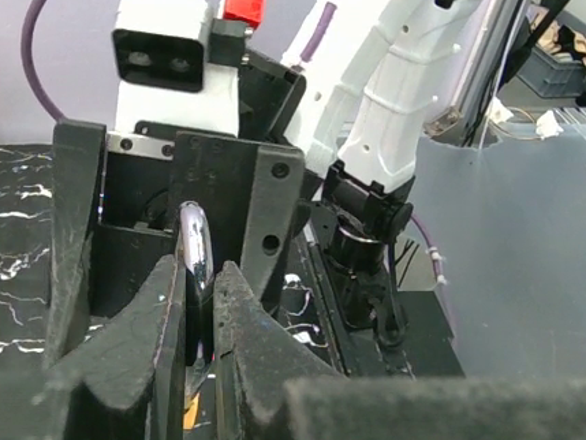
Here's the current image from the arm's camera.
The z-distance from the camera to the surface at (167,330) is 9.5 cm.
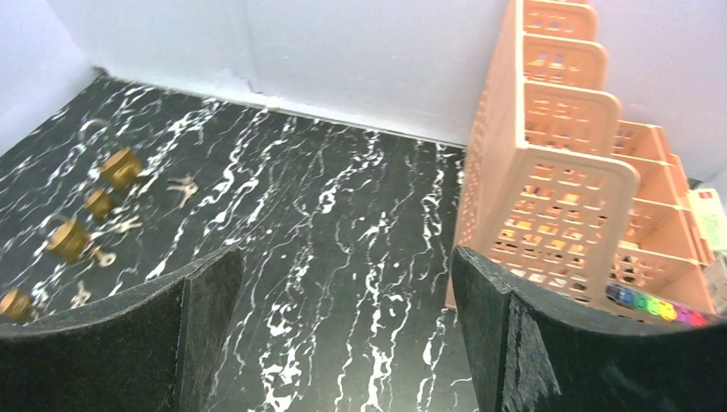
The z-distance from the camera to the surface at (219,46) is 67.1 cm.
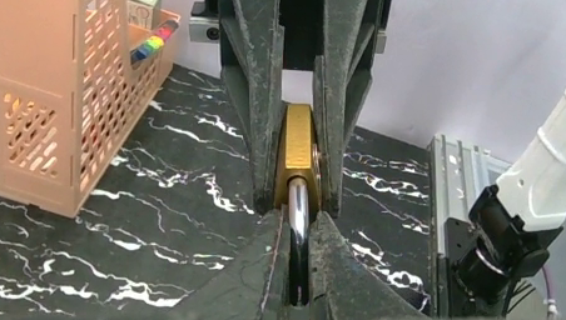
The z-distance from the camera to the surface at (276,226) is 12.5 cm.
